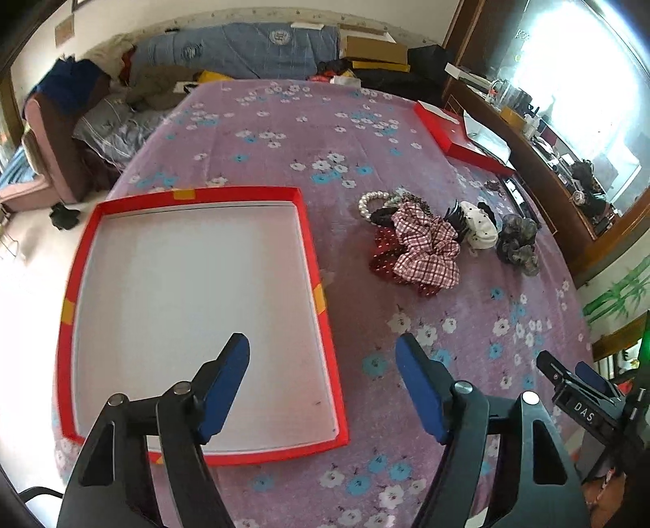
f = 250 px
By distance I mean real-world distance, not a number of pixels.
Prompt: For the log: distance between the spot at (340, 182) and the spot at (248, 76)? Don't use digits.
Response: One hundred forty centimetres.

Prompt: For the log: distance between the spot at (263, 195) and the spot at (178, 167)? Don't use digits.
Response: Sixteen centimetres.

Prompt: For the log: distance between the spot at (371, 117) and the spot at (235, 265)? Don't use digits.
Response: Forty-six centimetres.

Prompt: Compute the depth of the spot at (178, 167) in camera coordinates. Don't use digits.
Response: Thirty centimetres.

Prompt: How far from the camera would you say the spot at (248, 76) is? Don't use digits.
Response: One hundred twelve centimetres.

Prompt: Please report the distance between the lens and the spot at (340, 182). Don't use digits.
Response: Thirty-four centimetres.

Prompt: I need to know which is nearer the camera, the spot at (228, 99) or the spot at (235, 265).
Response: The spot at (235, 265).

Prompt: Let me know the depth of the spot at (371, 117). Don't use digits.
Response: Forty-eight centimetres.

